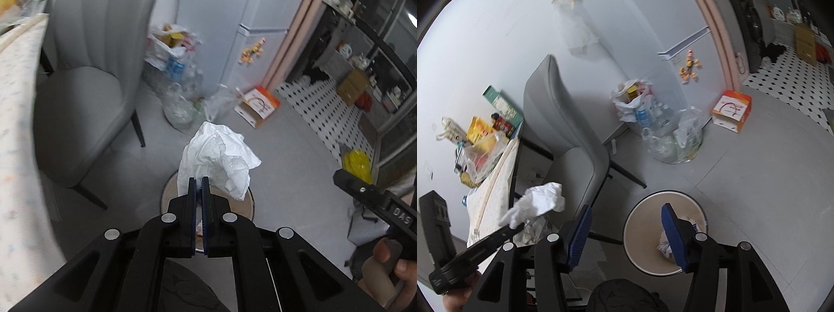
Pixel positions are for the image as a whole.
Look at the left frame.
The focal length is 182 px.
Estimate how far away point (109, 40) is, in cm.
49.0
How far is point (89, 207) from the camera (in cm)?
71.1
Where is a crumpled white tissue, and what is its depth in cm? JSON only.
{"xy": [217, 155], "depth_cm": 13.8}
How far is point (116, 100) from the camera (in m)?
0.516
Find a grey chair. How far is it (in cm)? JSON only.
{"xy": [93, 81], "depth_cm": 54.5}
